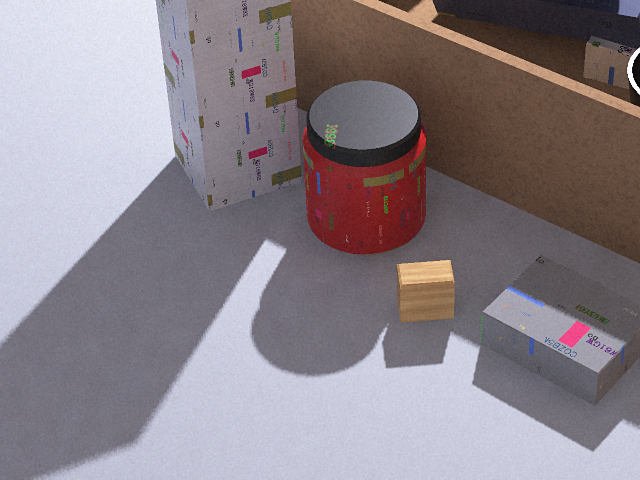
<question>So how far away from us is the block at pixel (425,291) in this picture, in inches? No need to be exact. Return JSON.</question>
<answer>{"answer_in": 44}</answer>
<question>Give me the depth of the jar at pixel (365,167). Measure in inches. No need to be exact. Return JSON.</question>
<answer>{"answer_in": 44}</answer>
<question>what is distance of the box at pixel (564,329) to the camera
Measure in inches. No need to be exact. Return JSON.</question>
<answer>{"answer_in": 42}</answer>
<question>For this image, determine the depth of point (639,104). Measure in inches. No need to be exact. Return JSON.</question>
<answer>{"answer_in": 46}</answer>
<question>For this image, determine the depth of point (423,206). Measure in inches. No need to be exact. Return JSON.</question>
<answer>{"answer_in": 46}</answer>
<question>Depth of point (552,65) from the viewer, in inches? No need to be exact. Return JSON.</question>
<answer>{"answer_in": 52}</answer>
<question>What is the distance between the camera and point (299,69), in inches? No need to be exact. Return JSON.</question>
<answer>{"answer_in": 50}</answer>
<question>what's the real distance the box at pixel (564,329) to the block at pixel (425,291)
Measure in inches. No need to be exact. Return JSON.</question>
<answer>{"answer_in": 4}</answer>
